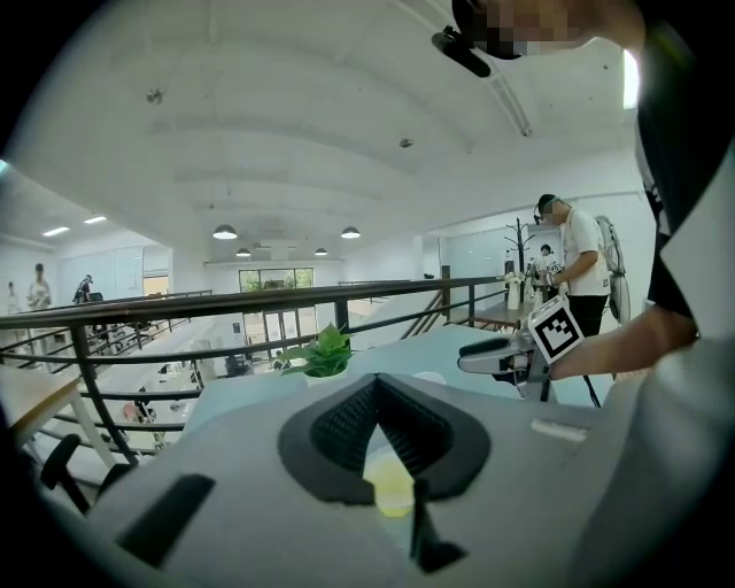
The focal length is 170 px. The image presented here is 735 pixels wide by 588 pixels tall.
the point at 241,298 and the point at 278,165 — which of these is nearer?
the point at 241,298

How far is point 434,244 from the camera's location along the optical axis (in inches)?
211.26

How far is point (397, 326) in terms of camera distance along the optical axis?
117.92 inches

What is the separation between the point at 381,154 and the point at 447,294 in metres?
3.40

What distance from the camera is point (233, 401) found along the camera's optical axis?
340 millimetres

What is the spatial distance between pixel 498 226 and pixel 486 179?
1.80 meters

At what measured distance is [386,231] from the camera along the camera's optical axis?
5.15 metres

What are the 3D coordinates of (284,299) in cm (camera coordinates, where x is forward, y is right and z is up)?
(67.4, -37.5, -3.7)

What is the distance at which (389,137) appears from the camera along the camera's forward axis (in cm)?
258.1

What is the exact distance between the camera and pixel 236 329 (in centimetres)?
608.2

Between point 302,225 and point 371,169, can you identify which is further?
point 302,225

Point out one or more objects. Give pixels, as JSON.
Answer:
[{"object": "black railing", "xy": [173, 309]}]

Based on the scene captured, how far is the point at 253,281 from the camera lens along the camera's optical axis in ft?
17.36

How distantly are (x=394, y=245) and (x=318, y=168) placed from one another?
2872 millimetres

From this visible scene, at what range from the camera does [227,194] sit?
3.18 metres

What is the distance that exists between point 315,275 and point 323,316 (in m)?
2.71

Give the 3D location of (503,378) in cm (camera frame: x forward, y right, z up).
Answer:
(23.5, 22.0, -15.0)

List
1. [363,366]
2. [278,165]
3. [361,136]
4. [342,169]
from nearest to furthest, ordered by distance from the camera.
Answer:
[363,366] < [361,136] < [278,165] < [342,169]
